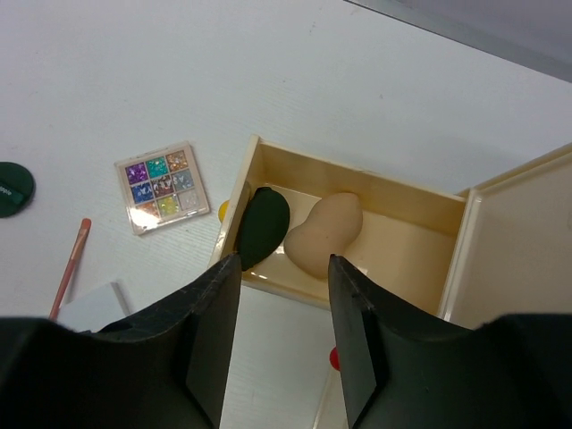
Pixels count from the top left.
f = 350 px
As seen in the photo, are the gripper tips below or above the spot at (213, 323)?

above

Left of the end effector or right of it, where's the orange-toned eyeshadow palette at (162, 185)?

left

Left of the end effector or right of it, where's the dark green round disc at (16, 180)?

left

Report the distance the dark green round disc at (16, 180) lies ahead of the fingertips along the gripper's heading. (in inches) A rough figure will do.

~6 in

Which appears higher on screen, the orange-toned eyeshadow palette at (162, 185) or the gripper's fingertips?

the orange-toned eyeshadow palette at (162, 185)

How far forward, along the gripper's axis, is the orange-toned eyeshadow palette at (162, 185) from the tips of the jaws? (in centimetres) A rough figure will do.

~15 cm

